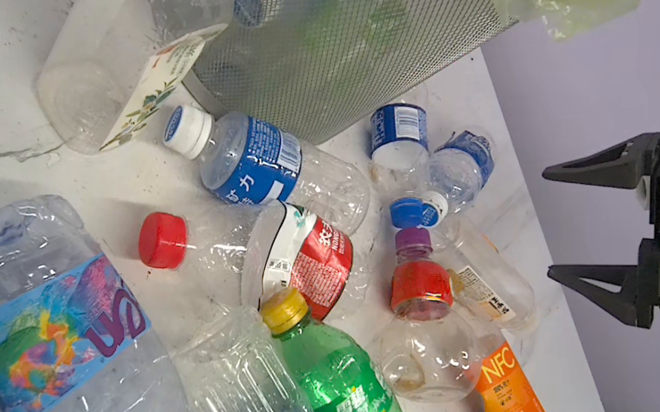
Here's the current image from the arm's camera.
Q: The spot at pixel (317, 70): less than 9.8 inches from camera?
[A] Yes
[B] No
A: B
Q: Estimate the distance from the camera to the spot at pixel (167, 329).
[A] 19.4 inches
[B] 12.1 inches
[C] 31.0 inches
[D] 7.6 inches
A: B
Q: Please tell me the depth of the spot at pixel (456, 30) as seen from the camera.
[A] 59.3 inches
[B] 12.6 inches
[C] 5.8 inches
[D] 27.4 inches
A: B
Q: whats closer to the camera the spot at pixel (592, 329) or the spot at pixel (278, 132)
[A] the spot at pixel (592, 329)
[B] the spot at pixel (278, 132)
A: B
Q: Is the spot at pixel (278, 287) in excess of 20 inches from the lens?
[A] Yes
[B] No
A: B
